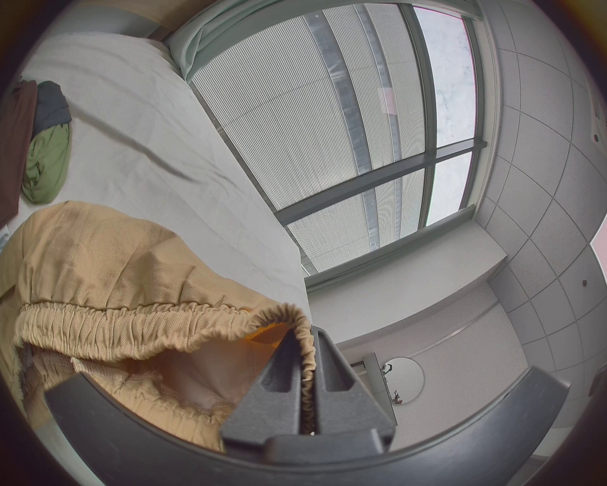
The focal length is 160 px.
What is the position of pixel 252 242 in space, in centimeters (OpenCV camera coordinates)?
(-24.4, -0.4, 77.4)

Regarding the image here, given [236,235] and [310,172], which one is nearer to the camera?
[236,235]

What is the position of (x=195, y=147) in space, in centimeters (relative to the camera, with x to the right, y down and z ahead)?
(-44.8, -39.9, 54.5)

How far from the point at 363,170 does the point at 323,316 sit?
1.68 m

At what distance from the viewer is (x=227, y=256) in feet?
1.77

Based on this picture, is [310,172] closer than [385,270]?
Yes

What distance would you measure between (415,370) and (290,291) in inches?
86.18

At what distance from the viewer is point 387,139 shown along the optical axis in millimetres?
1169

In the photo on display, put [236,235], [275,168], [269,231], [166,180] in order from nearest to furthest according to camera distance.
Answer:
[166,180]
[236,235]
[269,231]
[275,168]

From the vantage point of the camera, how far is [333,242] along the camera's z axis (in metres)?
1.79

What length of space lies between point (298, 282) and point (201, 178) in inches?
37.30

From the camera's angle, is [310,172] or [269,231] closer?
[269,231]

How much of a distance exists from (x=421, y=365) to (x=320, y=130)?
2899 millimetres

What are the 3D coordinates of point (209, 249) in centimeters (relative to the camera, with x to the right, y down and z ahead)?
(-28.8, 1.9, 46.2)

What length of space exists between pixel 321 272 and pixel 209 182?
1.69 metres

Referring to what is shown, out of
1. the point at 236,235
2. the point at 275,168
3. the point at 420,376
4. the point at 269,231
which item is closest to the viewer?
the point at 236,235

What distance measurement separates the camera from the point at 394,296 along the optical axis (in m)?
1.74

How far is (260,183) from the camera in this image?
4.115ft

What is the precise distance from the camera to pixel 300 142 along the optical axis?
1.09 meters

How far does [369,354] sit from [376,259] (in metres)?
1.33

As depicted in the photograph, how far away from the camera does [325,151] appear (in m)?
1.18

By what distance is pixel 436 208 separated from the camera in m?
1.78

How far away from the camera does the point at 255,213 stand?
3.119 ft
